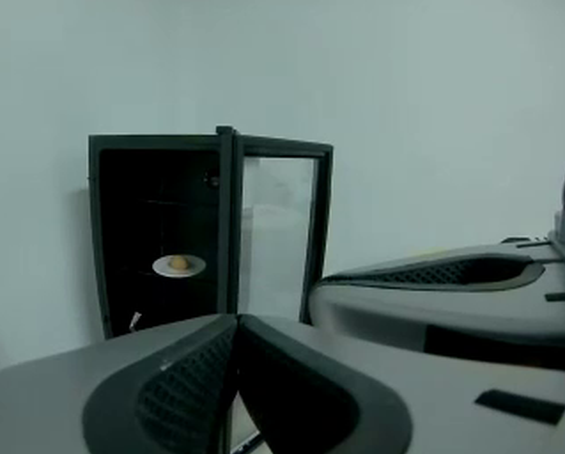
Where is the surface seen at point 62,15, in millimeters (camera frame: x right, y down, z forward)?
(-604, -589, 452)

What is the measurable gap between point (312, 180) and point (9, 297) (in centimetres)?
89.8

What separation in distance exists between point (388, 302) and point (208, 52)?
1269 mm

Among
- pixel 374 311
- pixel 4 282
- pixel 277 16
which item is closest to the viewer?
pixel 374 311

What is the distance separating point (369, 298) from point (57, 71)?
885mm

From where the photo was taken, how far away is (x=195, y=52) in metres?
1.006

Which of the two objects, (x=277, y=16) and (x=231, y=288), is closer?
(x=231, y=288)

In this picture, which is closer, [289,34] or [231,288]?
[231,288]

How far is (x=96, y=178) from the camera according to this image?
55.7 centimetres

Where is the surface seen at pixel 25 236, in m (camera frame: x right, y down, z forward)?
(-0.664, 0.049, 0.515)

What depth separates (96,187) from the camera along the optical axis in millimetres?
564

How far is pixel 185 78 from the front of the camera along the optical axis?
1040 millimetres

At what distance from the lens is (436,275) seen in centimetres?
12.2

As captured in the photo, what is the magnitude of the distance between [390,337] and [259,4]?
1.320 m

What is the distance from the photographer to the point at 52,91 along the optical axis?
1.657ft

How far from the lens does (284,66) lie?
100.9 cm

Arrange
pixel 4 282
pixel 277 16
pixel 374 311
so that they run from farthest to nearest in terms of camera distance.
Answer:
pixel 277 16, pixel 4 282, pixel 374 311

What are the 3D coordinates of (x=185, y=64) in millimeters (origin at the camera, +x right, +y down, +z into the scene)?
(-429, -737, 1022)

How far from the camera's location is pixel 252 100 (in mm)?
1060

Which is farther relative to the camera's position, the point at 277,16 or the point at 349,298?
the point at 277,16

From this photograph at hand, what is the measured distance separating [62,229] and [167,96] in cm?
74.9

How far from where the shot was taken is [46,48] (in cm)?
44.4

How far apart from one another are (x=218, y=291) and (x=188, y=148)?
12.66 inches
